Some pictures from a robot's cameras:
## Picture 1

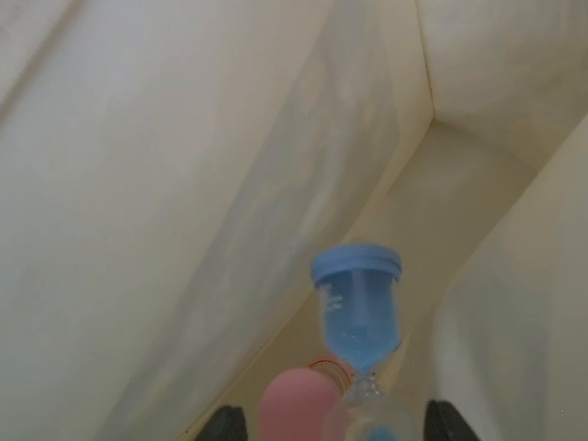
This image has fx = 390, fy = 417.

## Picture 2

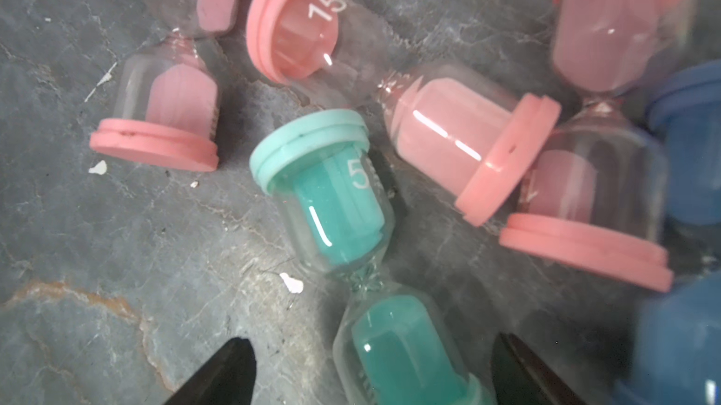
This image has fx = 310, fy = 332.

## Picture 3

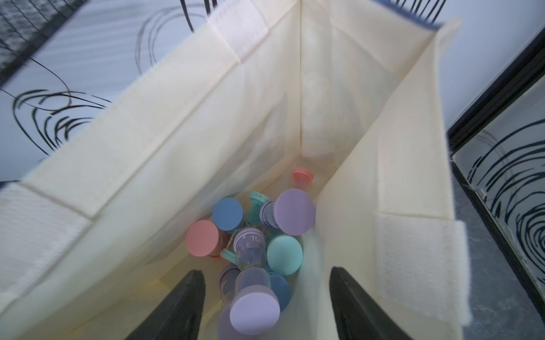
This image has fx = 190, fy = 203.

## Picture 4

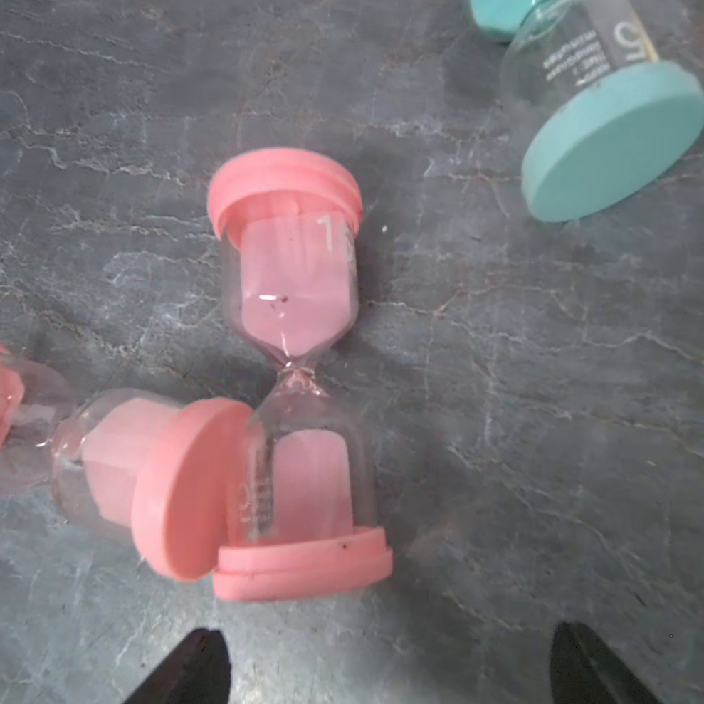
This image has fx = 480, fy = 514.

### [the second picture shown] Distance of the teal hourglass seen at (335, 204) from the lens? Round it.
Approximately 10 centimeters

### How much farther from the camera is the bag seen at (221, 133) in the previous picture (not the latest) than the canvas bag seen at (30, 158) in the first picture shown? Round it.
6 centimeters

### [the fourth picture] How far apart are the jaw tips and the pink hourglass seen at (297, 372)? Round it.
Approximately 7 centimeters

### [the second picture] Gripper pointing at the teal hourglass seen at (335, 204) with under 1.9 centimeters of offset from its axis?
No

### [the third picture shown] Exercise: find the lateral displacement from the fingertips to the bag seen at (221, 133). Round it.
4 centimeters left

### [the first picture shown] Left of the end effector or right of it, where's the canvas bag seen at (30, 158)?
Left

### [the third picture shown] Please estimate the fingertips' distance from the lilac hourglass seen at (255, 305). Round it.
Approximately 9 centimeters

